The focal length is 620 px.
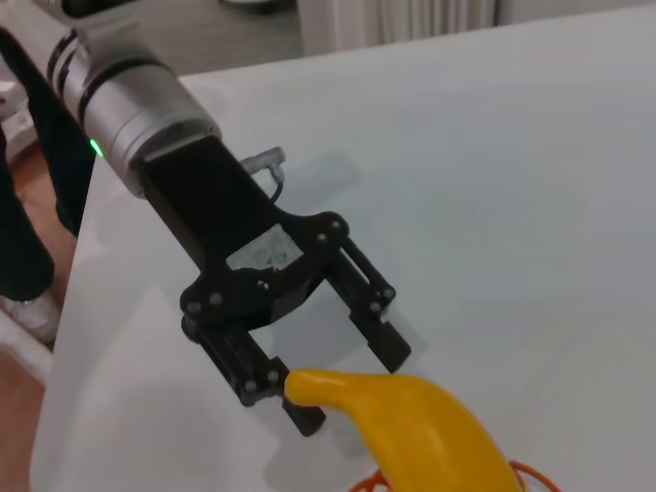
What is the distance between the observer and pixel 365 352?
14.39 inches

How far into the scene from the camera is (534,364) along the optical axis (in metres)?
0.348

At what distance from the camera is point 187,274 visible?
423 millimetres

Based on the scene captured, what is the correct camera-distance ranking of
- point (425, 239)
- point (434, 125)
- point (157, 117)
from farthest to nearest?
point (434, 125) → point (425, 239) → point (157, 117)

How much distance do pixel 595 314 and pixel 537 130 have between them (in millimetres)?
181

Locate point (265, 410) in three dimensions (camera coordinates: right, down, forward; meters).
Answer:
(-0.038, 0.091, 0.346)

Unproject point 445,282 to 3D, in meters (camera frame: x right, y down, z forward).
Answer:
(0.071, 0.022, 0.396)

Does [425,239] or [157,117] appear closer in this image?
[157,117]

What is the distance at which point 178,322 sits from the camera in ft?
1.296

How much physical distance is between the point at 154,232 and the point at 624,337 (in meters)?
0.319

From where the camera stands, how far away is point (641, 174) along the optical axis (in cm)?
44.6

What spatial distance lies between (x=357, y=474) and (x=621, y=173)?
0.289 m

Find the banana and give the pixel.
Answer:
(431, 436)

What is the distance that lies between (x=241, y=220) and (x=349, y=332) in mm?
116

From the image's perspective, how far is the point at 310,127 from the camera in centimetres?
52.6

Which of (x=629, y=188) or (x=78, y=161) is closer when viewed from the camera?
(x=629, y=188)

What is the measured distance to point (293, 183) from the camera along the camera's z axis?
47.7 centimetres

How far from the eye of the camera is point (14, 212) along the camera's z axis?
1185 mm
